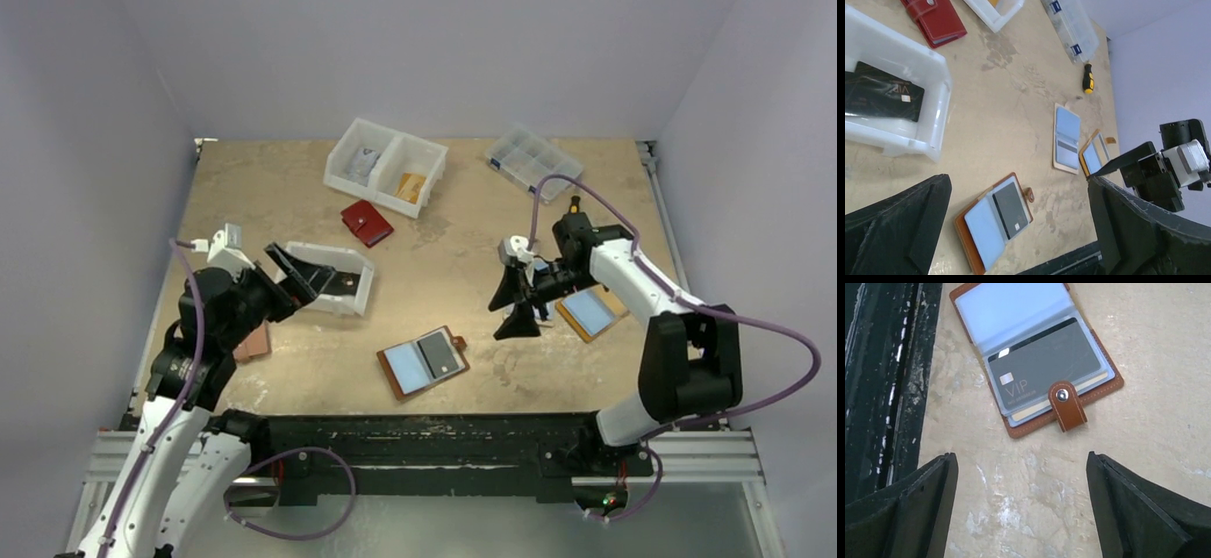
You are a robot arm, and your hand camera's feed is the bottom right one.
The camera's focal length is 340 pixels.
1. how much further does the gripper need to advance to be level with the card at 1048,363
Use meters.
0.126
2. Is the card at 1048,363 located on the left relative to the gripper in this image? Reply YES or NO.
NO
